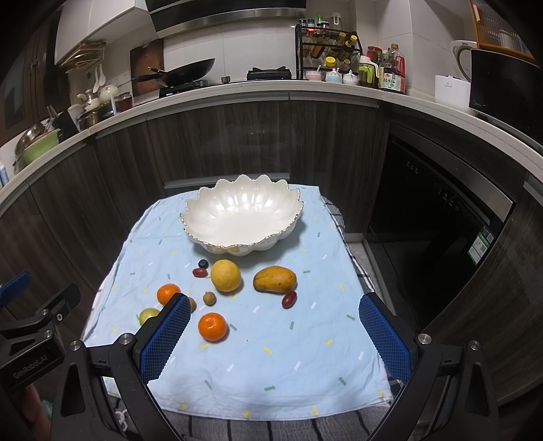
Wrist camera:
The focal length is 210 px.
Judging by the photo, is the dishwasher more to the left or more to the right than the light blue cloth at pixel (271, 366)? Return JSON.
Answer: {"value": "right"}
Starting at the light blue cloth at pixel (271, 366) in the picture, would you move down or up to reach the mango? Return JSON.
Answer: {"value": "up"}
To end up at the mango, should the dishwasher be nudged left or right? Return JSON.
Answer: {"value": "left"}
